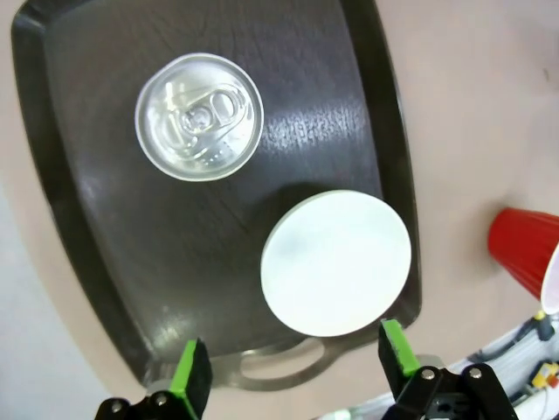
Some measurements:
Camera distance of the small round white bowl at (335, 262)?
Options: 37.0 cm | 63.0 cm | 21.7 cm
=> 21.7 cm
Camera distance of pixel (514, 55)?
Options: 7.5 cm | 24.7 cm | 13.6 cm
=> 24.7 cm
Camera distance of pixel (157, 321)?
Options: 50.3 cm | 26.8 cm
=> 26.8 cm
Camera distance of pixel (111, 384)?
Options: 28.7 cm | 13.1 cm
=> 28.7 cm
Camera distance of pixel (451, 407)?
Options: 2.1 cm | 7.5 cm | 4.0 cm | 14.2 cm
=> 7.5 cm
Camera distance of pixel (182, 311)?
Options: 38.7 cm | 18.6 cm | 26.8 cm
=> 26.8 cm
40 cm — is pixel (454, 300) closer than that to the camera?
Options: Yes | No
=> Yes
